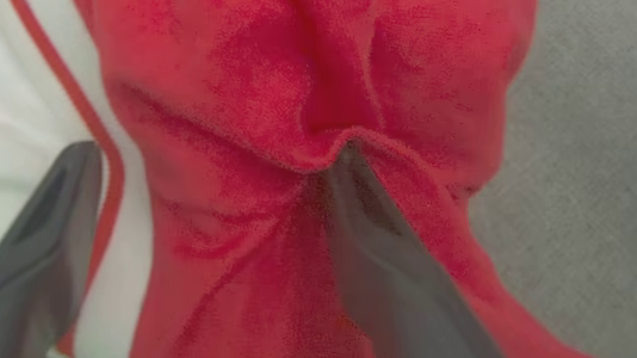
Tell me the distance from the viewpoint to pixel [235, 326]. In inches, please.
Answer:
4.2 inches
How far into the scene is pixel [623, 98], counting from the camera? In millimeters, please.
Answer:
275 millimeters
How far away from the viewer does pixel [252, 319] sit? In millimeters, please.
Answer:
107 millimeters
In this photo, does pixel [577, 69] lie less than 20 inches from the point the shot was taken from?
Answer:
yes
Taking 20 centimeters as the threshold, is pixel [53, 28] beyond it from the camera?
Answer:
no
